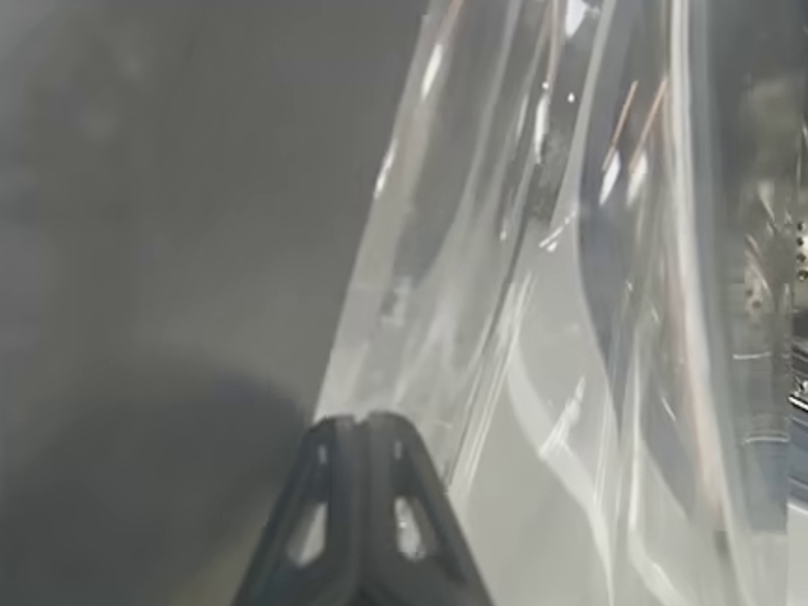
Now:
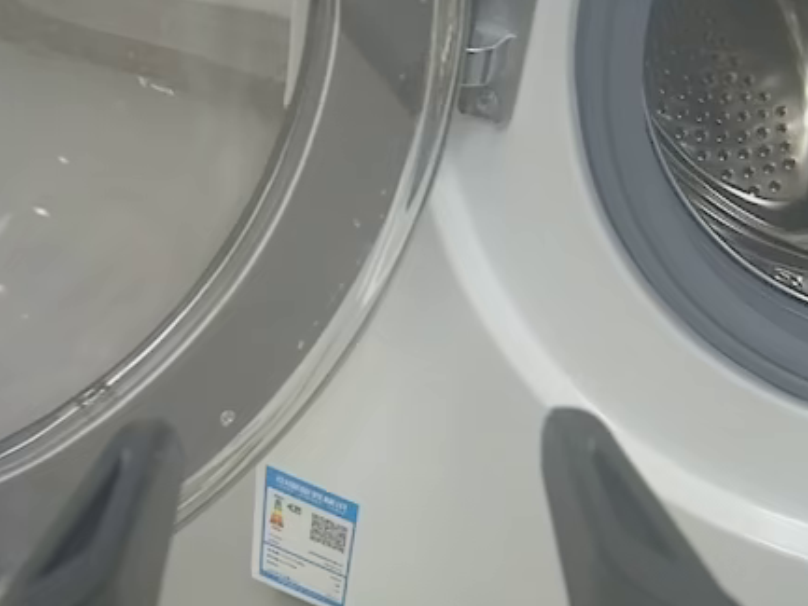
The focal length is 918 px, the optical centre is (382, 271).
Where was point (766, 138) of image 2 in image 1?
[783, 248]
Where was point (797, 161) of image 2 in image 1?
out of view
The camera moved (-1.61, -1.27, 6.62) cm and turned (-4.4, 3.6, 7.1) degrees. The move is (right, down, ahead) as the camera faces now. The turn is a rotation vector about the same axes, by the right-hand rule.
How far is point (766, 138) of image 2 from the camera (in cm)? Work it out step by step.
In image 1: (783, 248)
Lens distortion: small
With the camera's turn undone = (783, 248) rotated by (4.4, -3.6, -7.1) degrees = (709, 134)
Disparity in x = 709 - 766 = -57 px
Pixels from centre = 709 - 382 = 327 px
Depth = (focal length * move right - pixels from centre * move ahead) / disparity = (918 * (-1.61) - 327 * 6.62) / (-57) = (-1477.98 - 2164.74) / (-57) = -3642.72 / (-57) = 63.9 cm
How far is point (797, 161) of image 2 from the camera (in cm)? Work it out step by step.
In image 1: out of view, so can't triangulate
Estimated depth ~ 65.2 cm
